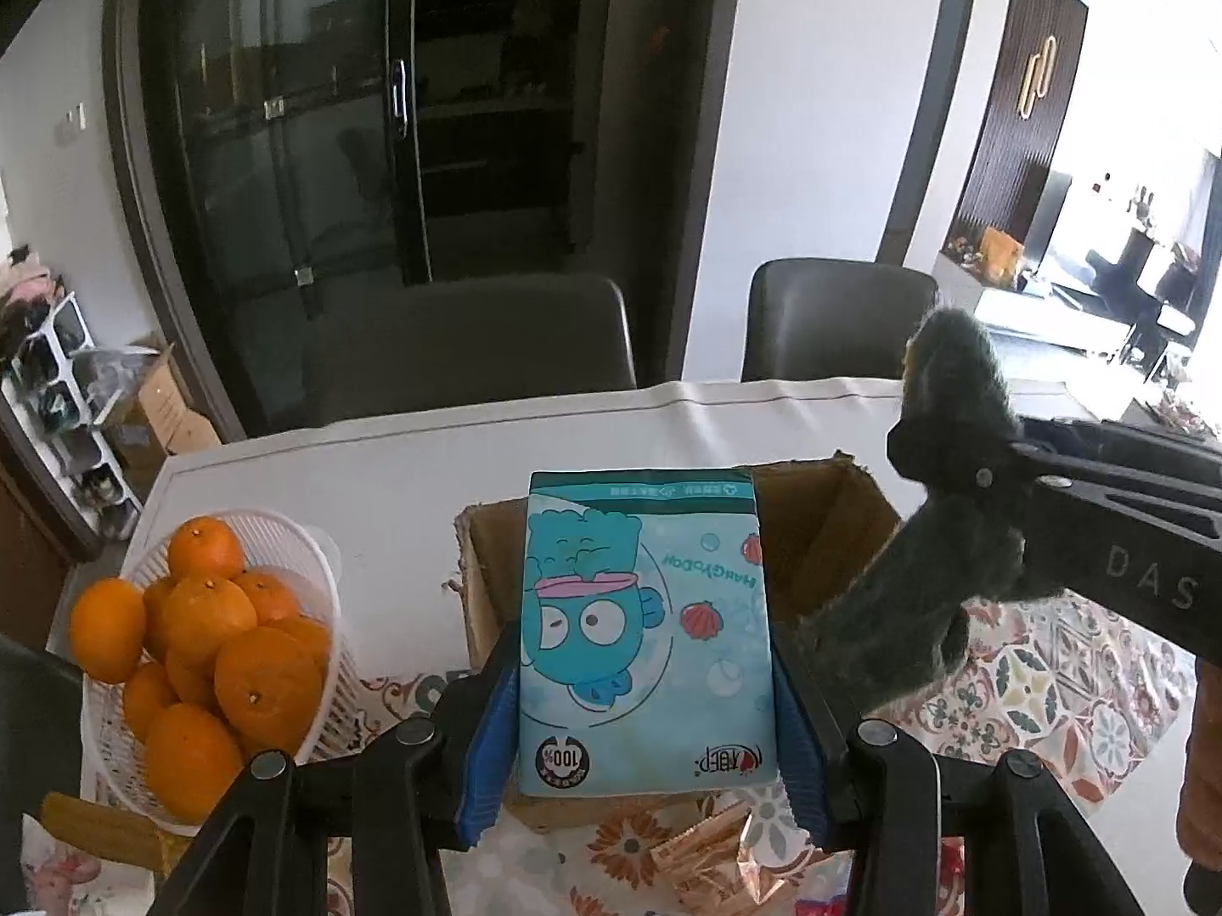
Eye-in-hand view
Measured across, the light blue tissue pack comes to 0.049 m.
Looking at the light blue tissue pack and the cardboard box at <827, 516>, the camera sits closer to the light blue tissue pack.
